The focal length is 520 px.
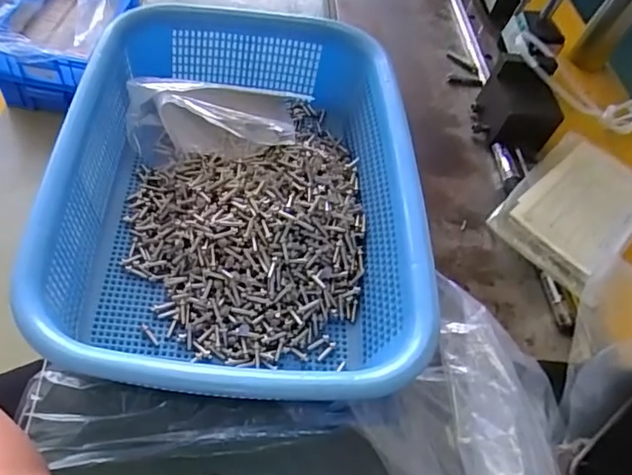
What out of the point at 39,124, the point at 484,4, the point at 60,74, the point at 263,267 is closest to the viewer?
the point at 263,267

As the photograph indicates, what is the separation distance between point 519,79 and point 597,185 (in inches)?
3.69

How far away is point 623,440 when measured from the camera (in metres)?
0.303

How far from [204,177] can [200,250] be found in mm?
54

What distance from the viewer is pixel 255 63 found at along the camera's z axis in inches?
16.26

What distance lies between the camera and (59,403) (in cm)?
27.1

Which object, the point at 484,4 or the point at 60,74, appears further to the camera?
the point at 60,74

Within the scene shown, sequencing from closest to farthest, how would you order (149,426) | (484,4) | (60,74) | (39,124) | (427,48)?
(149,426), (427,48), (484,4), (60,74), (39,124)

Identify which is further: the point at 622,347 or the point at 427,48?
the point at 427,48

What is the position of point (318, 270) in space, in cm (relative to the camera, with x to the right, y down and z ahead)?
(-0.1, 1.9, 32.7)

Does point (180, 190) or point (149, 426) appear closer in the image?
point (149, 426)

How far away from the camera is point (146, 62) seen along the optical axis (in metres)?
0.401

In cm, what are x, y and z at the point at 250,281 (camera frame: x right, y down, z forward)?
(-4.1, 2.6, 31.0)

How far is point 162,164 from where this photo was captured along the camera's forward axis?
37.2cm

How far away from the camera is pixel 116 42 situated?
1.163ft

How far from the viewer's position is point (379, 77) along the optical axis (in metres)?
0.371

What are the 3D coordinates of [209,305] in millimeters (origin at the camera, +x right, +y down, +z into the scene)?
(-64, 40, 306)

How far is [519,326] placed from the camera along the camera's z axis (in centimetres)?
34.1

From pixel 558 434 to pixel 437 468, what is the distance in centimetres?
7.1

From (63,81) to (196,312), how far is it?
1.209 meters

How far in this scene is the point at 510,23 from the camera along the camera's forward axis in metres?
0.484

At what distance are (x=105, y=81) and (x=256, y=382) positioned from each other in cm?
23.8

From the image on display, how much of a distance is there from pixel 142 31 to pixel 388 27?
232mm
